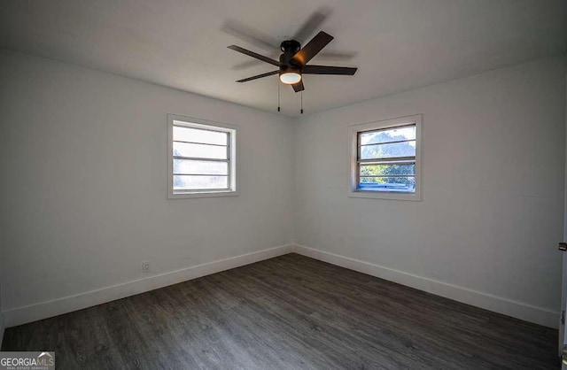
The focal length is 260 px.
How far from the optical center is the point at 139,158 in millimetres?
3133

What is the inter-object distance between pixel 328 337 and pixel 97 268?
8.41 feet

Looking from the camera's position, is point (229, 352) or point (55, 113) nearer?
point (229, 352)

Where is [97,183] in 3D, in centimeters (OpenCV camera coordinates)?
(-206, -1, 283)

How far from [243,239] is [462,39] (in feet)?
12.0

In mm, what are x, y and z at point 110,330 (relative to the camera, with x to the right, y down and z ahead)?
(-1587, 1336, 2350)

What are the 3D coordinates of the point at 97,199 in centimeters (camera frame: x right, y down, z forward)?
(-205, 16, 284)

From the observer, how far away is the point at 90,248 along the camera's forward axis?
280 cm

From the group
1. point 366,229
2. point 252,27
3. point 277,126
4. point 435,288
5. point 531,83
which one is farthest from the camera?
point 277,126

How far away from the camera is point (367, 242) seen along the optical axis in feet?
12.6

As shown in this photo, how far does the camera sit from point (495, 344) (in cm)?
219

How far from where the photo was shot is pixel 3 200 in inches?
92.5

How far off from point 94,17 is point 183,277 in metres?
2.97

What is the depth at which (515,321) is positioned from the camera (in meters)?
2.54

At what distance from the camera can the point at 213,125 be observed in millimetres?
3787

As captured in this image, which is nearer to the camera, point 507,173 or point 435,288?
point 507,173

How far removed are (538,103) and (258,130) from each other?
348cm

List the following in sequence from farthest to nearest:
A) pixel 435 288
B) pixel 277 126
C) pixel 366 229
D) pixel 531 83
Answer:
1. pixel 277 126
2. pixel 366 229
3. pixel 435 288
4. pixel 531 83

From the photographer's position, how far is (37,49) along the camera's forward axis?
2.36m

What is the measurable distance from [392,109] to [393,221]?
156 centimetres

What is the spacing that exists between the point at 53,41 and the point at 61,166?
3.83 ft

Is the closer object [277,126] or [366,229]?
[366,229]

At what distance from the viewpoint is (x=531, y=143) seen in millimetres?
2561
